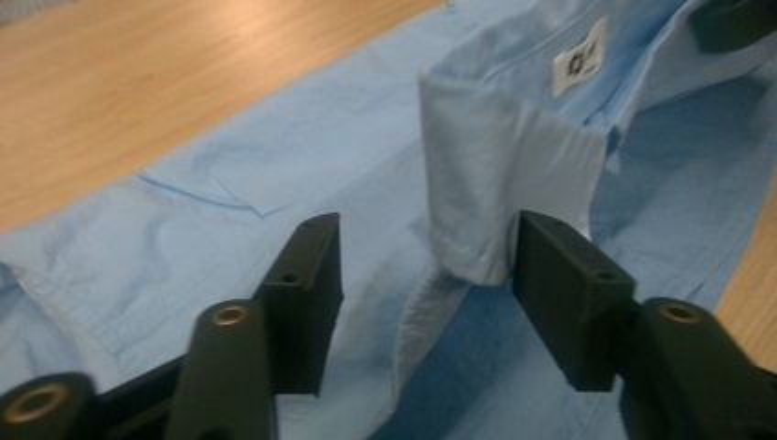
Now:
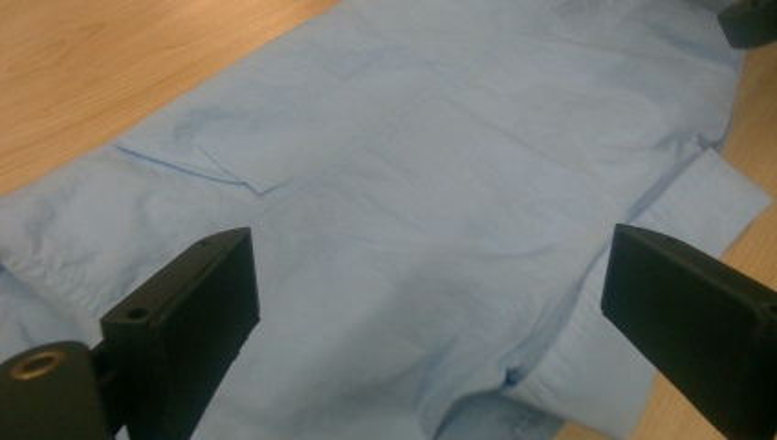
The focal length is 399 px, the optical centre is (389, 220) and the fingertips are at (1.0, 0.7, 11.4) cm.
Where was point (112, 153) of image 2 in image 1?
[134, 182]
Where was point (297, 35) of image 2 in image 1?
[315, 75]
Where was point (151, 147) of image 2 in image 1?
[170, 177]
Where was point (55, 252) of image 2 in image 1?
[66, 270]
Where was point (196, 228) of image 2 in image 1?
[199, 249]
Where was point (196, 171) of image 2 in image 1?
[208, 197]
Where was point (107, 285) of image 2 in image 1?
[107, 303]
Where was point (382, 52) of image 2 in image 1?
[394, 88]
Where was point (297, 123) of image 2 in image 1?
[307, 153]
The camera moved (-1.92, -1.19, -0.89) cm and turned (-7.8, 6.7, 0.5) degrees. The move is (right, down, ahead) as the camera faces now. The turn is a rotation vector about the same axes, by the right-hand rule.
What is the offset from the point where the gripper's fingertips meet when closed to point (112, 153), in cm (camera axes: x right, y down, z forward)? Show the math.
In image 1: (134, 182)
Lens distortion: small
Without the rotation = (134, 182) rotated by (7.8, -6.7, -0.5) degrees = (55, 123)
Disparity in x = 55 - 112 = -57 px
Pixels from centre = 55 - 389 = -334 px
Depth = (focal length · move right - pixels from centre · move ahead) / disparity = (399 · (-1.92) - (-334) · (-0.89)) / (-57) = (-766.08 - 297.26) / (-57) = -1063.34 / (-57) = 18.7 cm
Right of the camera ≈ -13.2 cm
Down from the camera ≈ -3.2 cm
From the fingertips = (right, down, depth) - fingertips = (-13.2, -3.2, 18.7) - (1.0, 0.7, 11.4) = (-14.2, -3.9, 7.3) cm
Would the fingertips close on that exact spot? no
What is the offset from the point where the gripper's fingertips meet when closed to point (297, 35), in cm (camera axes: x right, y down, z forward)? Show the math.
In image 1: (315, 75)
Lens distortion: small
Without the rotation = (315, 75) rotated by (7.8, -6.7, -0.5) degrees = (257, 5)
Disparity in x = 257 - 297 = -40 px
Pixels from centre = 257 - 389 = -132 px
Depth = (focal length · move right - pixels from centre · move ahead) / disparity = (399 · (-1.92) - (-132) · (-0.89)) / (-40) = (-766.08 - 117.48) / (-40) = -883.56 / (-40) = 22.1 cm
Right of the camera = (x - centre x) · depth / focal length = (297 - 389) · 22.1 / 399 = -5.1 cm
Down from the camera = (y - centre y) · depth / focal length = (35 - 220) · 22.1 / 399 = -10.2 cm
From the fingertips = (right, down, depth) - fingertips = (-5.1, -10.2, 22.1) - (1.0, 0.7, 11.4) = (-6.1, -10.9, 10.7) cm
Would the fingertips close on that exact spot? no
